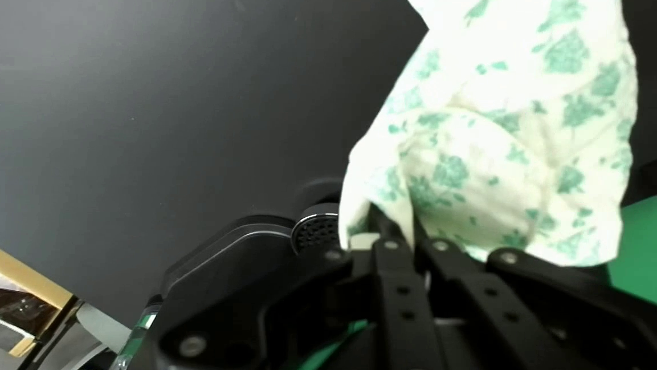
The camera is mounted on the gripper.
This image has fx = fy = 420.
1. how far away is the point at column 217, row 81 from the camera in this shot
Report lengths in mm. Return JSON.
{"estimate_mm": 357}
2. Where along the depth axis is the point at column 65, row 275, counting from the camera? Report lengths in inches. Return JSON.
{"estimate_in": 23.7}
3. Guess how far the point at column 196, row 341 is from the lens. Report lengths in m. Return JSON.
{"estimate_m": 0.086}
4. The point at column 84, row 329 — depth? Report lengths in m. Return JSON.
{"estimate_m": 1.472}
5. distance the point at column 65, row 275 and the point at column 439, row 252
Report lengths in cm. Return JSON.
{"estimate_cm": 64.5}
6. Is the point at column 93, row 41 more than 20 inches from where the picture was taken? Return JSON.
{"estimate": false}
